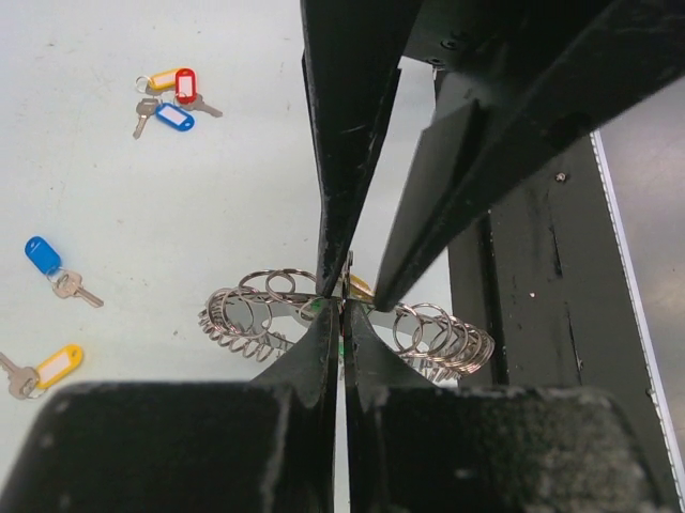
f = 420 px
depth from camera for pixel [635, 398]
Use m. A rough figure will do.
0.34 m

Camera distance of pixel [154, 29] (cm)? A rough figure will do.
52 cm

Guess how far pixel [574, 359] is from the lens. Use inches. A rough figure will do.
14 in

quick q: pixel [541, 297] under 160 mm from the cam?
no

